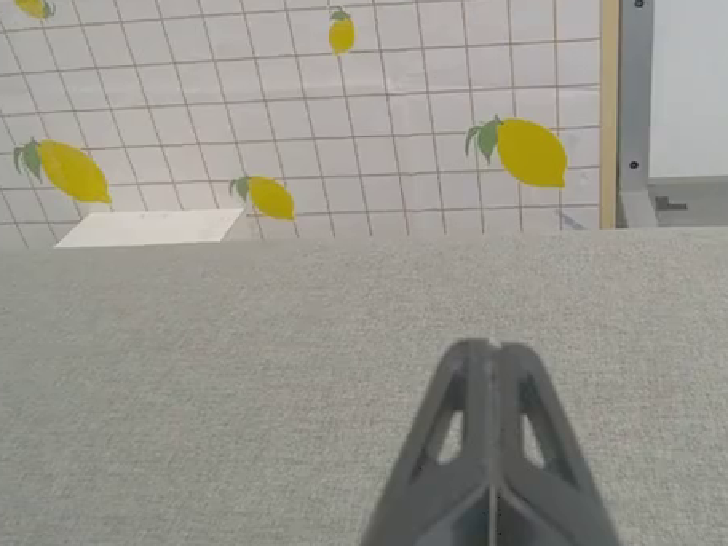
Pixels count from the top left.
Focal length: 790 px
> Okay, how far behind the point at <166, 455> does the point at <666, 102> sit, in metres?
From the camera, the point at <666, 102> is more distant than the point at <166, 455> by 0.727 m.
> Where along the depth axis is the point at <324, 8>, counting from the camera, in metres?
In camera coordinates, the point at <324, 8> has a depth of 0.897 m.
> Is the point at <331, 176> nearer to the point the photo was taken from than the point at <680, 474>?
no
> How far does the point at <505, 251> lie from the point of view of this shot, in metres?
The z-distance from the camera to the point at <505, 251> is 0.430 m.
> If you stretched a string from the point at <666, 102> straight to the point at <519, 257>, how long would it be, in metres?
The point at <666, 102> and the point at <519, 257> sit about 0.739 m from each other.
